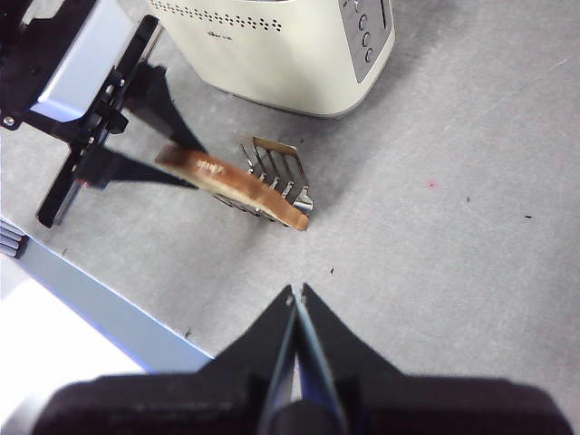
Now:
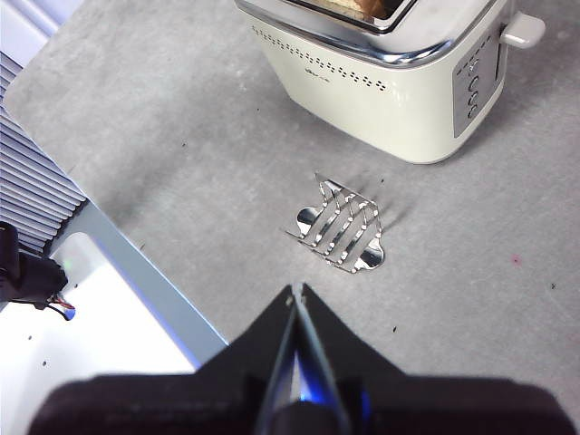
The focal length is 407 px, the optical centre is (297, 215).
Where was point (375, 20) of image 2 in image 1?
out of view
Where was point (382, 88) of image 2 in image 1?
[279, 27]
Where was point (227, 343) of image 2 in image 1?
[165, 325]
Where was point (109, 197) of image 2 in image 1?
[24, 210]
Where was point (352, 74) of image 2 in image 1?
[250, 20]
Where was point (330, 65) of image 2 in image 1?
[228, 17]
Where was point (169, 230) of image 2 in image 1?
[92, 229]
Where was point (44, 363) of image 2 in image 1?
out of view
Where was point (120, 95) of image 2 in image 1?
hidden
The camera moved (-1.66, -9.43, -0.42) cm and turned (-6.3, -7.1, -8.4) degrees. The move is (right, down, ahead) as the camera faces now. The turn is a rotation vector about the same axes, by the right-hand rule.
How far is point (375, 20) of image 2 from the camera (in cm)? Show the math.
In image 1: out of view, so can't triangulate
Depth by eye ≈ 31.9 cm
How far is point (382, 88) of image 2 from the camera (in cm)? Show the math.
In image 1: (279, 27)
Lens distortion: small
Without the rotation = (279, 27) rotated by (6.3, 7.1, 8.4) degrees = (363, -29)
Parallax in y = -29 - 88 = -117 px
Pixels from centre = -29 - 215 = -244 px
Depth = (focal length × move down - pixels from centre × move ahead) / parallax = (407 × (-9.43) - (-244) × (-0.42)) / (-117) = (-3838.01 - 102.48) / (-117) = -3940.49 / (-117) = 33.7 cm
